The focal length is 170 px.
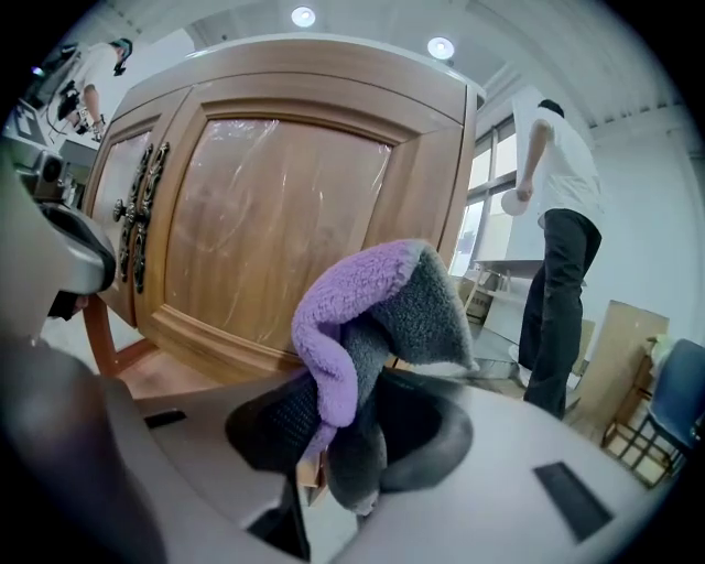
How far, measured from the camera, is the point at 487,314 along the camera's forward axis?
5.826 feet

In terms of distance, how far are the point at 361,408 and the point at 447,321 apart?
65 mm

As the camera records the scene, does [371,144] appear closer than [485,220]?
Yes

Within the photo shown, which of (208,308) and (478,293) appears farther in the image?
(478,293)

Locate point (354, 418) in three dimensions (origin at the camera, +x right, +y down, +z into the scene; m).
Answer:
(0.001, 0.073, 0.076)

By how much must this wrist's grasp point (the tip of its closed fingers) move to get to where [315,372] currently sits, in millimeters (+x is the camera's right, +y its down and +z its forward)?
(-10, -12, -36)

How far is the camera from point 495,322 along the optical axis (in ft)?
5.323

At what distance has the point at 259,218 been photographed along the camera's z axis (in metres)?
0.103

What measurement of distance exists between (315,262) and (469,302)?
2.132 m

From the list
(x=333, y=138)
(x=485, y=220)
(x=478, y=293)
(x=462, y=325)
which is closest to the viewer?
(x=462, y=325)

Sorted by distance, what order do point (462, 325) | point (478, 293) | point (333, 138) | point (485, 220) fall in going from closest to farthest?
point (462, 325) → point (333, 138) → point (478, 293) → point (485, 220)

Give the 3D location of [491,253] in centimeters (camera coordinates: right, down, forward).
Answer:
(233.0, -52.3, 227.6)

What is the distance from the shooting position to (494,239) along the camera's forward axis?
7.446ft

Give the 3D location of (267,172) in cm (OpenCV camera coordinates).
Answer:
(-6.1, -8.1, 9.8)

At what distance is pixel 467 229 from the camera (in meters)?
3.010

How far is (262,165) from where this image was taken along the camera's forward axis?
0.316 feet

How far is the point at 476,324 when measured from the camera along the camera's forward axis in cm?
179.7

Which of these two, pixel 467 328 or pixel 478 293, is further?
pixel 478 293

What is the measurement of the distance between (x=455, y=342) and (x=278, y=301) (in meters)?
0.113

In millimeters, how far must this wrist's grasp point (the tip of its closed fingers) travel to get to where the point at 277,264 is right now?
81

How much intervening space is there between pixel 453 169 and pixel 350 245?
0.099 meters

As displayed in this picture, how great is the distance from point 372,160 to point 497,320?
7.688 ft

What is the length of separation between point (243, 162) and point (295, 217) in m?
0.063

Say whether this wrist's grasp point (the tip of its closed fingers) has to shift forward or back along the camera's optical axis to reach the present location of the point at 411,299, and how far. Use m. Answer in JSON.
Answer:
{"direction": "back", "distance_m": 0.037}

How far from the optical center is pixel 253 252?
0.107 m

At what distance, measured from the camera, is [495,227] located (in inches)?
89.58

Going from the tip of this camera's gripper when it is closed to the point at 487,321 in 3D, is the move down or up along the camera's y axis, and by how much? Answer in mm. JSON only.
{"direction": "down", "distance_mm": 404}
